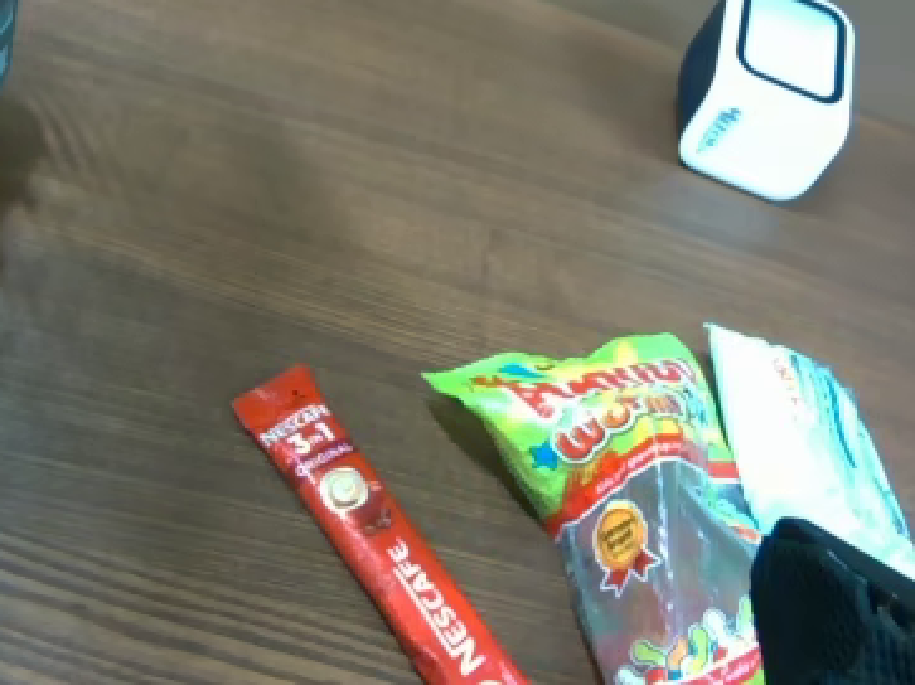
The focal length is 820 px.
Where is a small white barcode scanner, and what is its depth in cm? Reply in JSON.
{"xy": [765, 79], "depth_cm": 48.9}
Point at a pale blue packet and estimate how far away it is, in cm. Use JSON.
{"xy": [815, 479], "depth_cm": 33.4}
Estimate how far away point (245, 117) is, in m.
0.44
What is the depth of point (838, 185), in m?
0.56
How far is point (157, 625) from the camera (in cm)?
26.0
